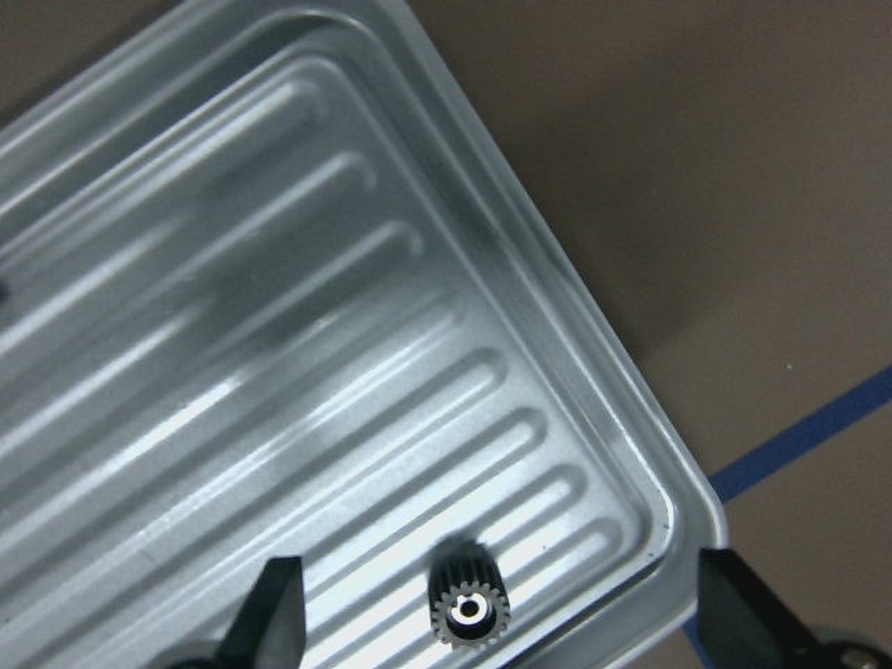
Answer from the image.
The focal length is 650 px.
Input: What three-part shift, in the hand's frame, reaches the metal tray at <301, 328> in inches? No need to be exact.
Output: 2 inches left, 2 inches up and 0 inches forward.
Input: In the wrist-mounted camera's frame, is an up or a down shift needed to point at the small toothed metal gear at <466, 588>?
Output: Down.
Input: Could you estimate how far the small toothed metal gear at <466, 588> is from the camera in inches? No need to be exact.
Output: About 7 inches.
